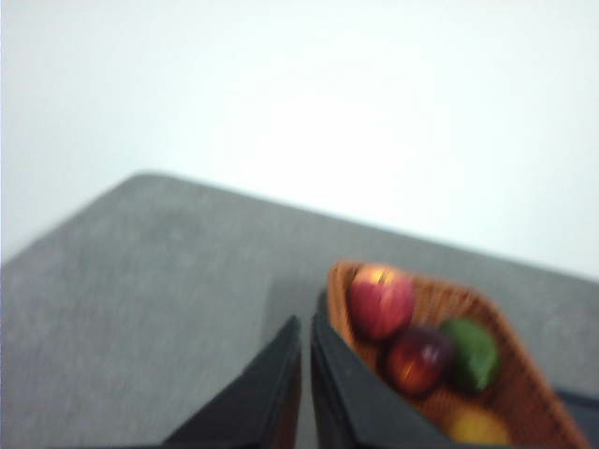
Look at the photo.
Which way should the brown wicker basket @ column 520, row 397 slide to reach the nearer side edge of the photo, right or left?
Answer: Right.
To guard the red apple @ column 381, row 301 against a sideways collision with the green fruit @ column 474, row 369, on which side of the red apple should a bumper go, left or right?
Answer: Right.
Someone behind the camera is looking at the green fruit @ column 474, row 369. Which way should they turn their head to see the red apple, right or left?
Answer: Left.
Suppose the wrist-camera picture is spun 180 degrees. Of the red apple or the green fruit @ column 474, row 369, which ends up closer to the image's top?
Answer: The green fruit.
